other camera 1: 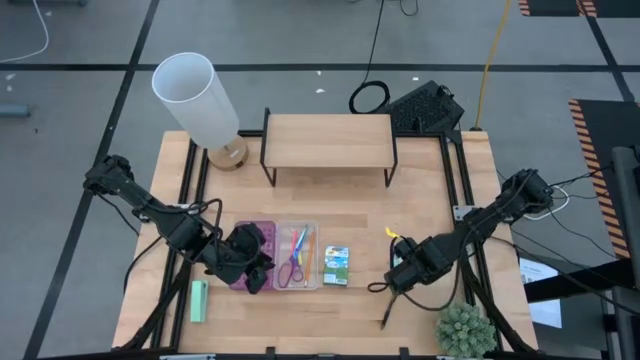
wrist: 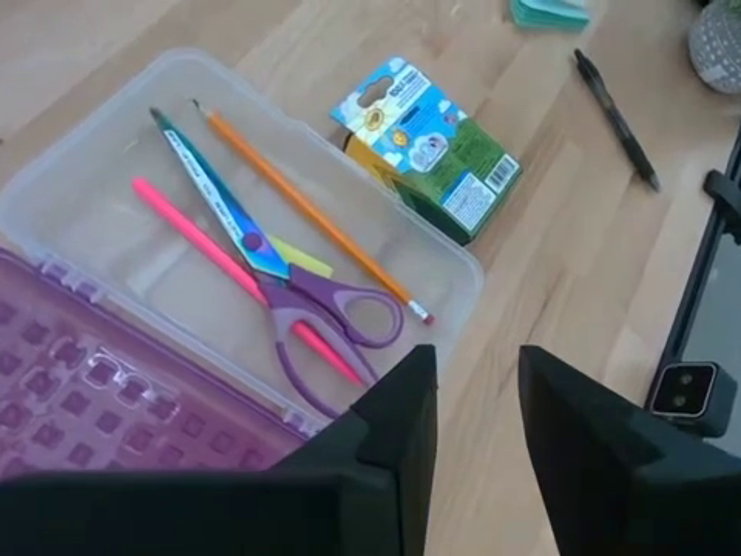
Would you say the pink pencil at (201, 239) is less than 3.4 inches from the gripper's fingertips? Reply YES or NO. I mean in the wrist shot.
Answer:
NO
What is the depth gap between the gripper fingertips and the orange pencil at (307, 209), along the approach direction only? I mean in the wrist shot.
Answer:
The approach depth from the fingertips to the orange pencil at (307, 209) is about 7.7 inches.
